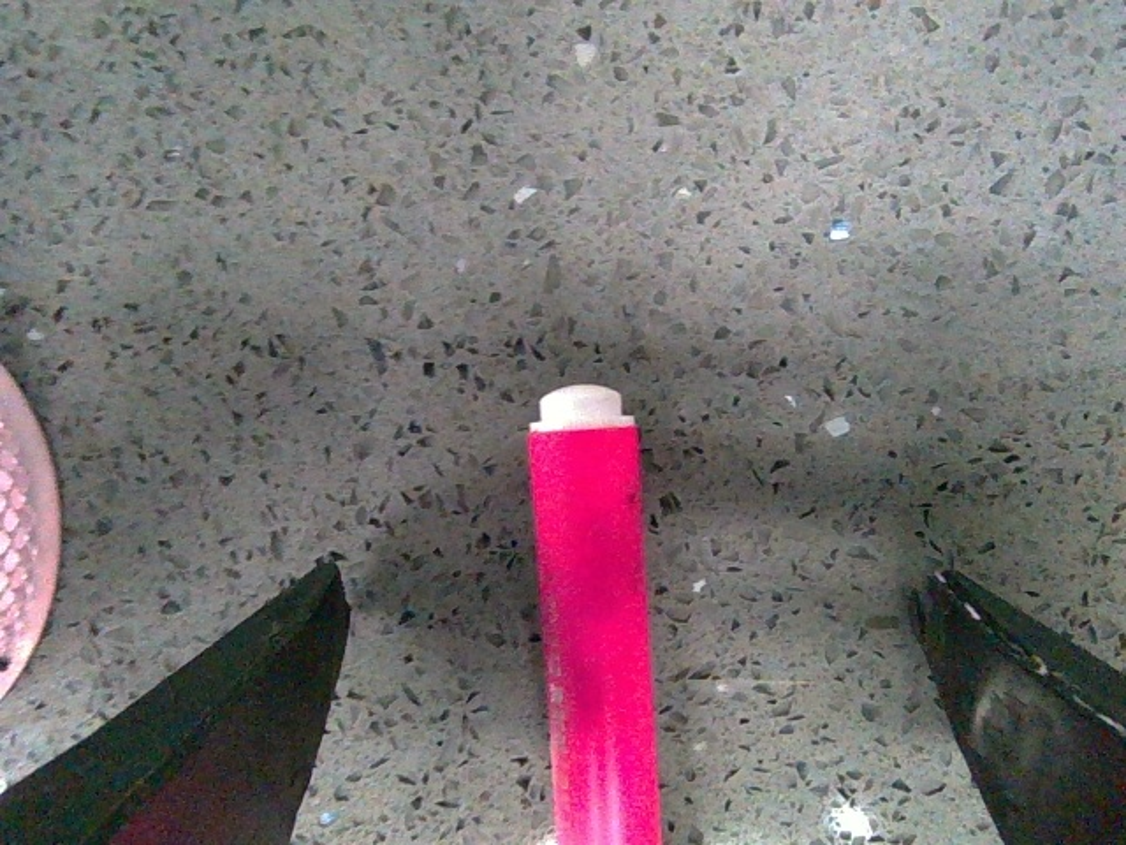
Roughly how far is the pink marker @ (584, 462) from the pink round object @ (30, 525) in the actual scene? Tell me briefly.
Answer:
Best guess: 89 mm.
